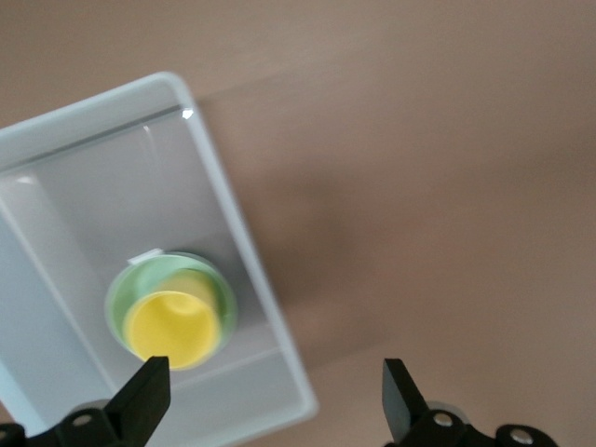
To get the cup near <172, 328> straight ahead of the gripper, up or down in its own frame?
down

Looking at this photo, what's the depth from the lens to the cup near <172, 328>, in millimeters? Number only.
346

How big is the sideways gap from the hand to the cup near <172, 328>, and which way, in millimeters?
113 to the left

